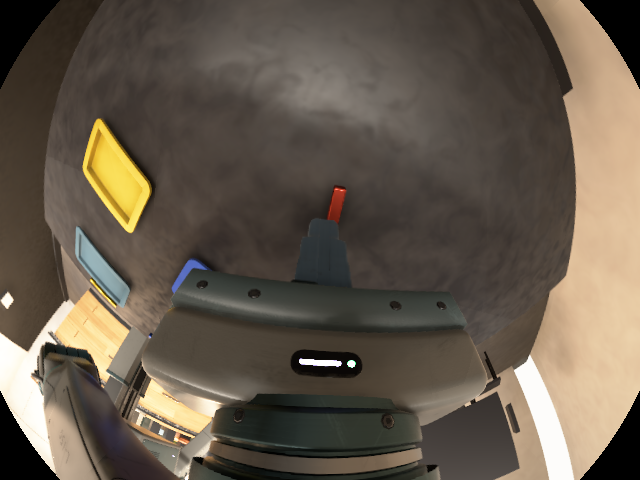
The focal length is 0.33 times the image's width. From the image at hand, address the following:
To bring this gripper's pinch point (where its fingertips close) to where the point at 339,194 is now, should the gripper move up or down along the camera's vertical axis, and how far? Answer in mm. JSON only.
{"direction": "up", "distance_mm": 35}

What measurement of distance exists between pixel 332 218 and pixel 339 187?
0.103 feet

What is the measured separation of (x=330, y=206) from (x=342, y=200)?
0.043 ft

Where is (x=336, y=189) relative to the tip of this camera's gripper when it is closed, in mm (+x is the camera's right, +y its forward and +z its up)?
(13, 28, 39)

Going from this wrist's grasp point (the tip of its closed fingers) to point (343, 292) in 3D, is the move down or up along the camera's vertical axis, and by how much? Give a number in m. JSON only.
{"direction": "down", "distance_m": 0.026}

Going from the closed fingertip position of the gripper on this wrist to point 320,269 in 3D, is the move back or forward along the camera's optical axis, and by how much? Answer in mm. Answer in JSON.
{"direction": "back", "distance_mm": 57}

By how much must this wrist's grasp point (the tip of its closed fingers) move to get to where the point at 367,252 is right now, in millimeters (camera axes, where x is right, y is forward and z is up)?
(52, 77, -22)

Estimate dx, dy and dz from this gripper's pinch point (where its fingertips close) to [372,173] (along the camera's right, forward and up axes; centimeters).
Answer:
(4.8, 3.1, 5.7)

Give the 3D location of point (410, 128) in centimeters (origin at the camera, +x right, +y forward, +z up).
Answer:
(8.5, 16.9, 10.5)

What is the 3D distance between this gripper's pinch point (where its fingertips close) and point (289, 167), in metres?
0.076

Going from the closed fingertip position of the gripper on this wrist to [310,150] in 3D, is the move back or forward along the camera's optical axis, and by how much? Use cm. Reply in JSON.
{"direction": "forward", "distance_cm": 2.2}

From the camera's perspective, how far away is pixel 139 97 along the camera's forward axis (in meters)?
0.143

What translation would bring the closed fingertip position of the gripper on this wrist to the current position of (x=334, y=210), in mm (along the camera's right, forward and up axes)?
(12, 39, 21)

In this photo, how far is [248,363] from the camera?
0.047 meters

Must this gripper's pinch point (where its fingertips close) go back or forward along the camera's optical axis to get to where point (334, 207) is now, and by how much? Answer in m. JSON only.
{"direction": "forward", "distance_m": 0.038}

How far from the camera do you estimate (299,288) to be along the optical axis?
2.95 inches

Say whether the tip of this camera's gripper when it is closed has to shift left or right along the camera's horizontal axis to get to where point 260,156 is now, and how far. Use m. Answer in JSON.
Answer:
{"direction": "left", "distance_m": 0.059}

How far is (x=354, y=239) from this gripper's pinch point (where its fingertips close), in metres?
0.078

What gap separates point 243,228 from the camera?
229 mm
